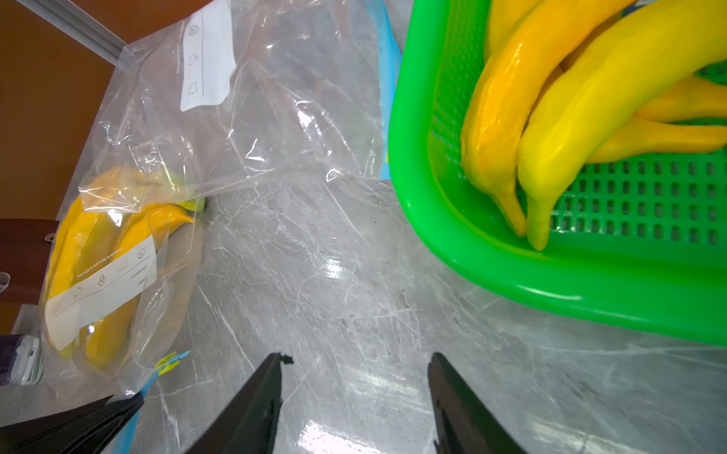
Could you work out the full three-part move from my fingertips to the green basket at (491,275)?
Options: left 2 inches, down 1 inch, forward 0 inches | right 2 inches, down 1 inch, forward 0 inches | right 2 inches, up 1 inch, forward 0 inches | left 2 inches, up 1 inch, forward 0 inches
right 2 inches, up 1 inch, forward 0 inches
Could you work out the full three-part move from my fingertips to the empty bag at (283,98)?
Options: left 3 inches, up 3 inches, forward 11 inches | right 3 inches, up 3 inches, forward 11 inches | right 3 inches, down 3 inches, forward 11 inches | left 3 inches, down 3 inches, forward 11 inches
left 3 inches, up 3 inches, forward 11 inches
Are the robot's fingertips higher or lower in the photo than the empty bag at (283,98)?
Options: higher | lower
lower
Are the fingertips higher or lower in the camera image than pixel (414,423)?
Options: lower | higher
higher
